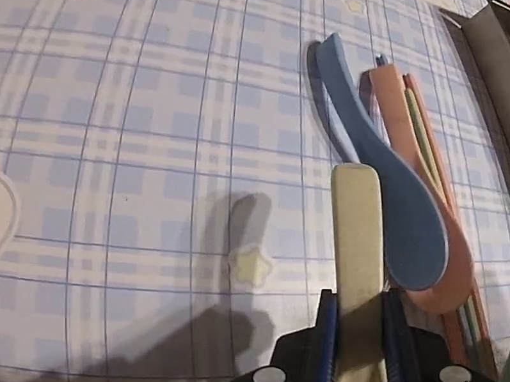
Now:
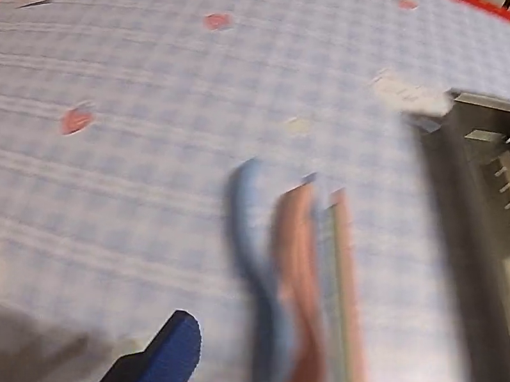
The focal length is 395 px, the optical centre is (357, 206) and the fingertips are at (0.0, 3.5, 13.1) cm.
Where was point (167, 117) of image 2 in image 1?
out of view
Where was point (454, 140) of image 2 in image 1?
[489, 37]
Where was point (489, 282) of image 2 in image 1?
out of view
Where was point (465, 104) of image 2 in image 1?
[497, 6]
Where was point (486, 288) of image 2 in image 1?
out of view
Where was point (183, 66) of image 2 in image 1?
out of view
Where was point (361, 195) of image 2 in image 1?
[424, 80]
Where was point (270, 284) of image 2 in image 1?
[393, 166]
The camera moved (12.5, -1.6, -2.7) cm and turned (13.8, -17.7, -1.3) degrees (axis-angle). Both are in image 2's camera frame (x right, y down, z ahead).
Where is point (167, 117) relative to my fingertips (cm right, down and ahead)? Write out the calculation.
Same point in image 1: out of view, so can't triangulate
Depth ≈ 26.0 cm
Right of the camera ≈ -13.9 cm
Down from the camera ≈ -6.5 cm
From the fingertips = (right, down, depth) - fingertips = (-13.9, -6.5, 26.0) - (0.0, 3.5, 13.1) = (-13.9, -10.0, 12.9) cm
Is that point where the fingertips would close? no
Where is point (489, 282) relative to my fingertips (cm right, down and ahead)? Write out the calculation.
Same point in image 1: out of view, so can't triangulate
Depth ≈ 24.7 cm
Right of the camera ≈ 8.7 cm
Down from the camera ≈ 5.0 cm
From the fingertips = (right, down, depth) - fingertips = (8.7, 5.0, 24.7) - (0.0, 3.5, 13.1) = (8.7, 1.5, 11.6) cm
Is that point where the fingertips would close? no
